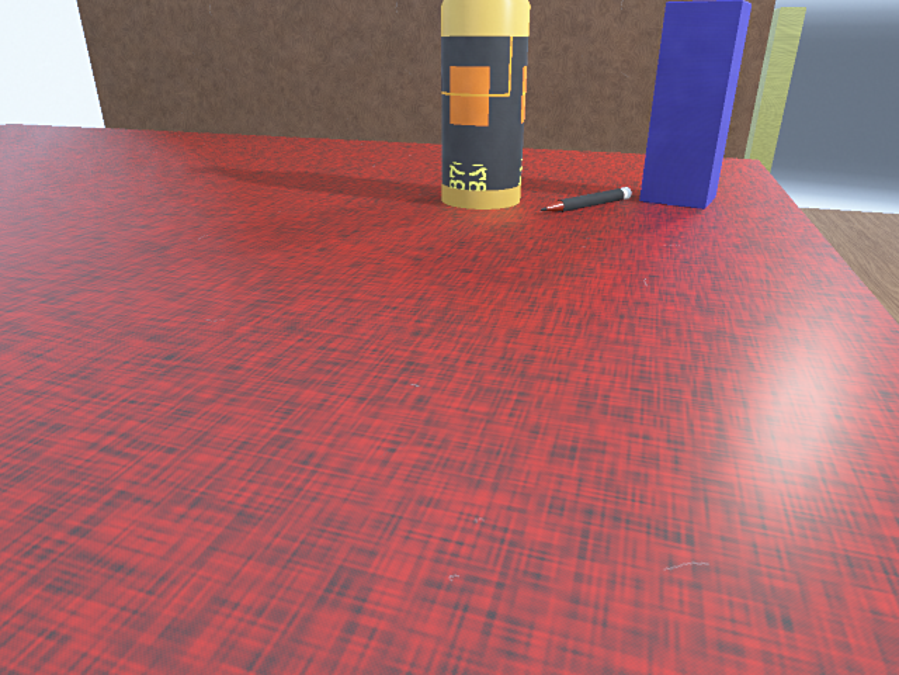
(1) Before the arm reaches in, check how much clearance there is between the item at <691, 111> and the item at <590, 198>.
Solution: 0.8cm
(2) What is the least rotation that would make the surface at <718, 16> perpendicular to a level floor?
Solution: 0°
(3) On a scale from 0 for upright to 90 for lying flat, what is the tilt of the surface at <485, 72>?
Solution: 0°
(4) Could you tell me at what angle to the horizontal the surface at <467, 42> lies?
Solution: 90°
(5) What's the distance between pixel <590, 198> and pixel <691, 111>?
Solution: 10.0cm
